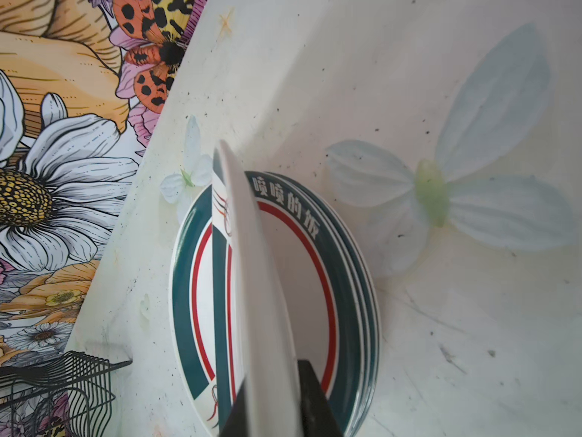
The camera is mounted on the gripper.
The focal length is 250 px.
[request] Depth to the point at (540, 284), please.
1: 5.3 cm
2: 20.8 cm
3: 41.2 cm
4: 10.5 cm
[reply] 4
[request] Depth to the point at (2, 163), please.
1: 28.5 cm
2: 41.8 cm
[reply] 1
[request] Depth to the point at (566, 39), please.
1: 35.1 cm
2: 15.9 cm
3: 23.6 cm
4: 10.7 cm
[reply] 4
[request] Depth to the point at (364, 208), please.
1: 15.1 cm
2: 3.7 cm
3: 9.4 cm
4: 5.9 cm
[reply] 1
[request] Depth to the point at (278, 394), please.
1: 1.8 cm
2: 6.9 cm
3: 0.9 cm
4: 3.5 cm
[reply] 2
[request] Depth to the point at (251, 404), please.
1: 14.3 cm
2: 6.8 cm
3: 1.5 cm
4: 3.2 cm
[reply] 2
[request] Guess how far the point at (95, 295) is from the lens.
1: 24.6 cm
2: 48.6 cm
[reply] 2
